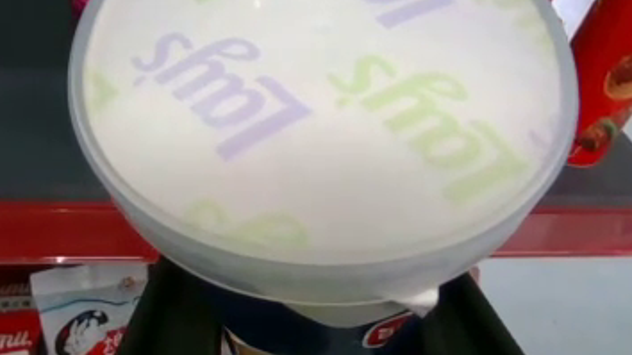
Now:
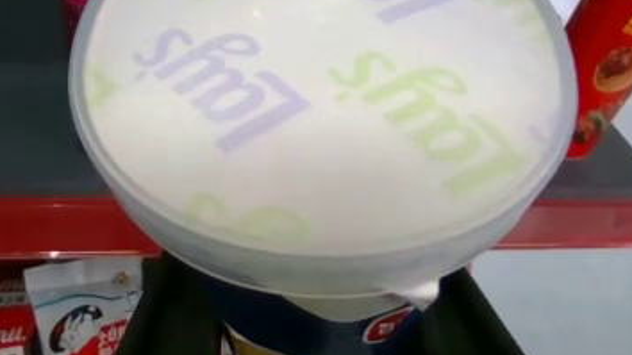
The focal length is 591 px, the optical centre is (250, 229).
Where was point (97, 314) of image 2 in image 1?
[103, 319]
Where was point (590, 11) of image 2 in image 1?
[600, 18]
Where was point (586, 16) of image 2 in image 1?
[596, 23]
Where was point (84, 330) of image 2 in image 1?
[90, 335]
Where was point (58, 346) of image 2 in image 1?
[63, 351]
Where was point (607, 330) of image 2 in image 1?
[616, 339]
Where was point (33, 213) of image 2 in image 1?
[40, 218]
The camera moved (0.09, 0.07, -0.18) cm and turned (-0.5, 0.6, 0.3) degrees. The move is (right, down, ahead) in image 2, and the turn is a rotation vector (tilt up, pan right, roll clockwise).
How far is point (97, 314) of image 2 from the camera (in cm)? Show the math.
Same point in image 1: (103, 319)
Lens distortion: small
Without the rotation = (103, 319) rotated by (0.5, -0.6, -0.3) degrees = (97, 315)
Disparity in y = 315 - 314 = 1 px, too small to triangulate
Estimated depth: about 72.3 cm
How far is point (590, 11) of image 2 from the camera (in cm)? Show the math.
Same point in image 1: (600, 18)
Lens distortion: small
Without the rotation = (600, 18) rotated by (0.5, -0.6, -0.3) degrees = (592, 12)
Disparity in x = 592 - 590 = 2 px, too small to triangulate
Estimated depth: about 39.1 cm
